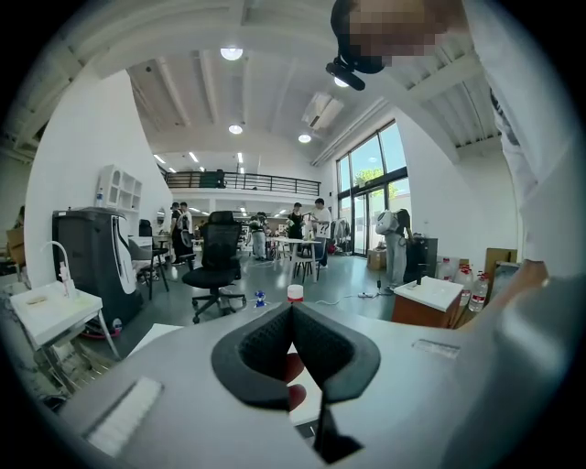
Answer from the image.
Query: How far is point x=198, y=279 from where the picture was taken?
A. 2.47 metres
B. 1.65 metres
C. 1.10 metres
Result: C.
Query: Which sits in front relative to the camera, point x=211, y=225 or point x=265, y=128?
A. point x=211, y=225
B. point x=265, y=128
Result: A.
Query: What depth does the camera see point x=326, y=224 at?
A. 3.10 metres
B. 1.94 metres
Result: A.
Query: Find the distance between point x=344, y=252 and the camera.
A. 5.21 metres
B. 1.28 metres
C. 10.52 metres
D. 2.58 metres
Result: A.
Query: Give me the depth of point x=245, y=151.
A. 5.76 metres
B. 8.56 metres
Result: A.
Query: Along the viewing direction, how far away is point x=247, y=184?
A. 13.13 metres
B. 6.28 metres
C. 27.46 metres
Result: B.
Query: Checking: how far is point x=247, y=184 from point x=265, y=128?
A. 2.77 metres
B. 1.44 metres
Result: A.
